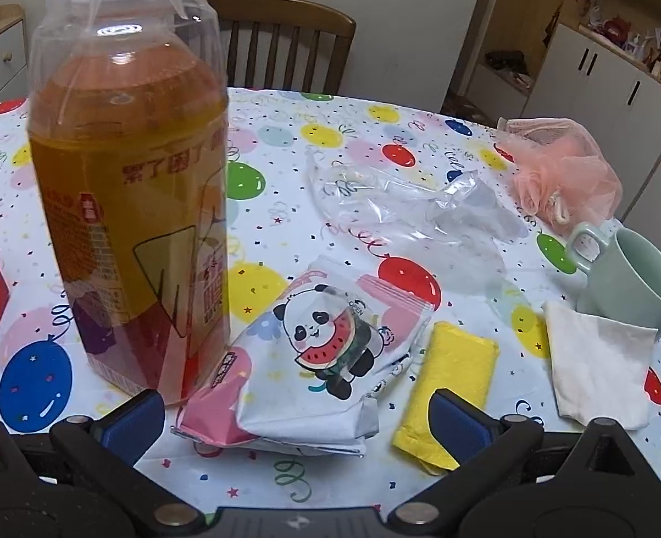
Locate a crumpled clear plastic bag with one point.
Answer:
(411, 209)

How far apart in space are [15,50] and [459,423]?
1.118m

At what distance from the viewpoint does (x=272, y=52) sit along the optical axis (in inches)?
38.80

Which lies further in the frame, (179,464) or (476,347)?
(476,347)

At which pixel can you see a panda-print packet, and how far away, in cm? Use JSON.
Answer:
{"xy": [318, 363], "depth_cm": 17.8}

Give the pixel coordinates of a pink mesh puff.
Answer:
[565,170]

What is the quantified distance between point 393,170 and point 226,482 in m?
0.300

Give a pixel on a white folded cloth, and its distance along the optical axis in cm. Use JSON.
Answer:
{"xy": [598, 363], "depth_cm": 23.6}

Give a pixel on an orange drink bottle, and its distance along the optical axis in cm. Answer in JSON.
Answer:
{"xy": [131, 192], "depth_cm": 9.7}

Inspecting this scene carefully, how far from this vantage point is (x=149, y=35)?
0.272 feet

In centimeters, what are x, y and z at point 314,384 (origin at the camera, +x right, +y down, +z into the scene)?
(-0.7, 4.9, 16.9)

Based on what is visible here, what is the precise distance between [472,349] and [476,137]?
35.8cm

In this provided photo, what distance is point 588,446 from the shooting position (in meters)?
0.069

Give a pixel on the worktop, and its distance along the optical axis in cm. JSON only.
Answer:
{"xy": [301, 148], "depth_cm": 36.6}

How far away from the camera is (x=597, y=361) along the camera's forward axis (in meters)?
0.236

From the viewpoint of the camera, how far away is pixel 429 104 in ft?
4.106

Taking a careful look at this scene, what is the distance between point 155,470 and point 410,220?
250 mm

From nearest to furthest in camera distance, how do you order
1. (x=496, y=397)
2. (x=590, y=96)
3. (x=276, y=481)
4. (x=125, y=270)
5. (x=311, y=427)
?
(x=125, y=270) → (x=311, y=427) → (x=276, y=481) → (x=496, y=397) → (x=590, y=96)

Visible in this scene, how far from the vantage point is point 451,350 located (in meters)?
0.216

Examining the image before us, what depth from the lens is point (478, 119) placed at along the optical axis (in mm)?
2472

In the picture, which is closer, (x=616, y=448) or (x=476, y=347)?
(x=616, y=448)

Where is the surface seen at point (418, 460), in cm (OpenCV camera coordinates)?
(4.5, 9.2, 18.3)

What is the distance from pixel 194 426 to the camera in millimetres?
147
